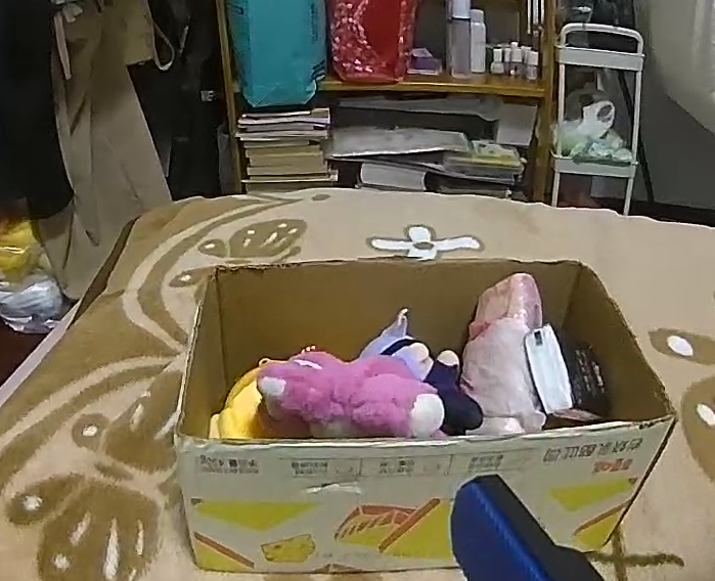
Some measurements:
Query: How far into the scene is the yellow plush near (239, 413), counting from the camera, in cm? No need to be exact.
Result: Around 34 cm.
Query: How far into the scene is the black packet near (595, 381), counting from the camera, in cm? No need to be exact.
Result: Around 34 cm.
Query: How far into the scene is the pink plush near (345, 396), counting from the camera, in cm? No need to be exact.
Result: Around 28 cm.
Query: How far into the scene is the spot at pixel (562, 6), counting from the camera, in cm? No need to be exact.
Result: Around 119 cm.
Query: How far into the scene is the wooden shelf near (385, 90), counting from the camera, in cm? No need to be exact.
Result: Around 126 cm.
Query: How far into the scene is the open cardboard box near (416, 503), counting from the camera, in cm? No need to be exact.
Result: Around 29 cm.
